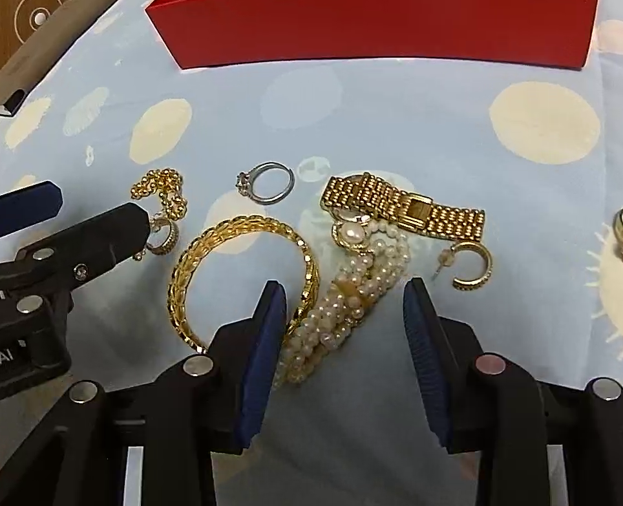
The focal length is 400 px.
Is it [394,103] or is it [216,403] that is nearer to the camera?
[216,403]

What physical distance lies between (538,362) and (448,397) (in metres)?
0.055

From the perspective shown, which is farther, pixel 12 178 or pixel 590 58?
pixel 12 178

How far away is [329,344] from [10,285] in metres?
0.098

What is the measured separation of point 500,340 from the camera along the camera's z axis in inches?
4.48

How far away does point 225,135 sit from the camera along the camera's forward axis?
18.9cm

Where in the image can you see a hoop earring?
[472,268]

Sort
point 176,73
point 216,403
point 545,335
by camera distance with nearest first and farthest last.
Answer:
point 216,403 < point 545,335 < point 176,73

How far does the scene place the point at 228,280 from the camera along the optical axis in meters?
0.153

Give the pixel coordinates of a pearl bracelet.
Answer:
[375,265]

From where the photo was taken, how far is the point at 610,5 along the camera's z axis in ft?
0.496

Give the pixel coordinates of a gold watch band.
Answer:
(407, 207)

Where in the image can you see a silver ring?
(268, 182)

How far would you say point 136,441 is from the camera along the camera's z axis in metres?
0.071

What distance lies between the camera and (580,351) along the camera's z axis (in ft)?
0.337

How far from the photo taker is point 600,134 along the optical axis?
0.421ft

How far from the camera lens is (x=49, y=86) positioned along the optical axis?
0.305 metres

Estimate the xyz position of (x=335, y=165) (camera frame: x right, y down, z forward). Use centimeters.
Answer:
(1.0, -3.6, 16.1)

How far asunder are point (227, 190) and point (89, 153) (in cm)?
12.4

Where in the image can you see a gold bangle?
(245,227)

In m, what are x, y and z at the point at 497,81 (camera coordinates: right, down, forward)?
(0.085, -0.077, 0.155)

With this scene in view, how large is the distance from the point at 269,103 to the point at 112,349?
140 millimetres
